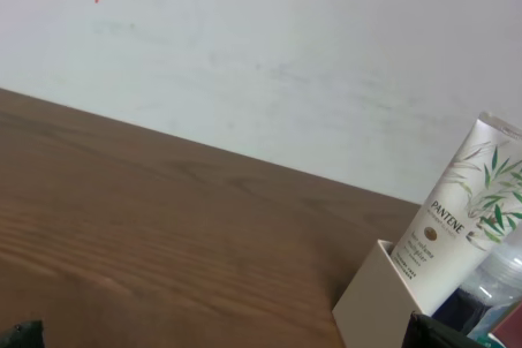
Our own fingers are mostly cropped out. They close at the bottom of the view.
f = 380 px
**Along the gripper's pointing direction, would the tube seen at [474, 193] lie beyond a 100 mm advance?**
yep

**What lateral offset separates the bottle seen at [520, 267] from the gripper's fingertips? Tell me briefly.**
Around 225 mm right.

**Estimate the left/right move needed to align the gripper with the tube seen at [474, 193]. Tell me briefly.**
Estimate: 171 mm right.

**Tell me how far into the scene the bottle seen at [520, 267] sits, measured from the camera. Tell me briefly.**
Roughly 275 mm.

